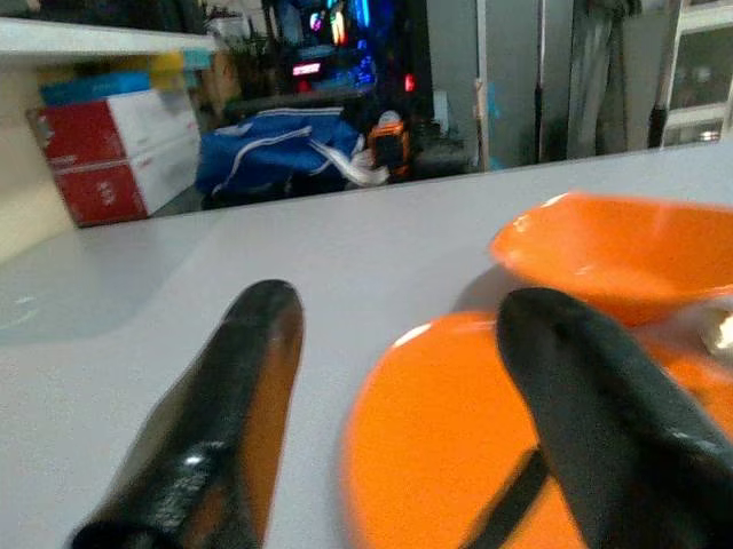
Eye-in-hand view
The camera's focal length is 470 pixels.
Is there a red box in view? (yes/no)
yes
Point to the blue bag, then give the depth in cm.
column 282, row 154, 83.0 cm
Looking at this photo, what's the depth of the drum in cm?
I can't see the drum here.
